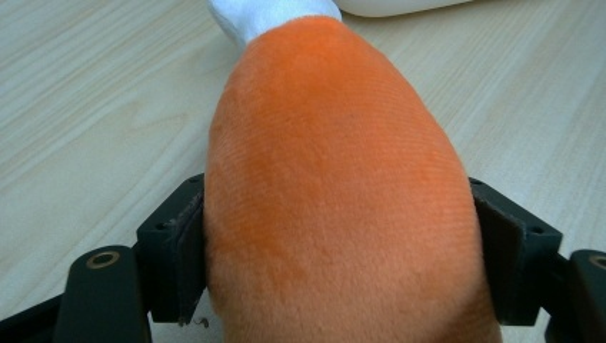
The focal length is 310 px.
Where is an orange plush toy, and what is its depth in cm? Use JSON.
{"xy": [346, 263], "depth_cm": 5.9}
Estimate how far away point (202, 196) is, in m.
0.082
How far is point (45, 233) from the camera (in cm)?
11.5
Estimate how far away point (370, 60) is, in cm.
7.9
